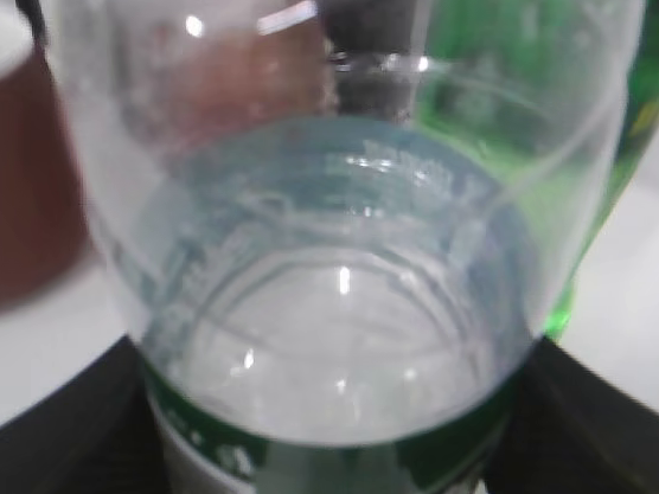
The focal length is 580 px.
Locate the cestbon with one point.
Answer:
(334, 306)

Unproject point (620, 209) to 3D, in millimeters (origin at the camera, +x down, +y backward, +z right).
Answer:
(-20, -308, 154)

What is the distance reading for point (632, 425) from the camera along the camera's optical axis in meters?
0.074

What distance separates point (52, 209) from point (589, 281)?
0.227 meters

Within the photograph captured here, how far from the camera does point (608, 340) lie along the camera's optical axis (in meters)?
0.239

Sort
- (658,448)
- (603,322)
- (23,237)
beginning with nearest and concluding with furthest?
1. (658,448)
2. (23,237)
3. (603,322)

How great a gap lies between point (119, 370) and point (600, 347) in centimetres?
20.4

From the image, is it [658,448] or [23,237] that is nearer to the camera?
[658,448]

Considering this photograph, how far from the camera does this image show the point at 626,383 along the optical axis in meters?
0.223

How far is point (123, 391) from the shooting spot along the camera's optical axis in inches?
3.28

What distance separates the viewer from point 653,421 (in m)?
0.075

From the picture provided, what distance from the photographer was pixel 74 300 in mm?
234

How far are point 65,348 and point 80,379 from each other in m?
0.143

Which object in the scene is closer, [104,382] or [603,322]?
[104,382]

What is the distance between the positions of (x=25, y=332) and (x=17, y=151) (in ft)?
0.238

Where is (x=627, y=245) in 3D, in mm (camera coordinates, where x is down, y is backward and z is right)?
(-1, -290, 148)

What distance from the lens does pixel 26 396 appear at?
199mm

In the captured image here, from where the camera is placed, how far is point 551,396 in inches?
3.19
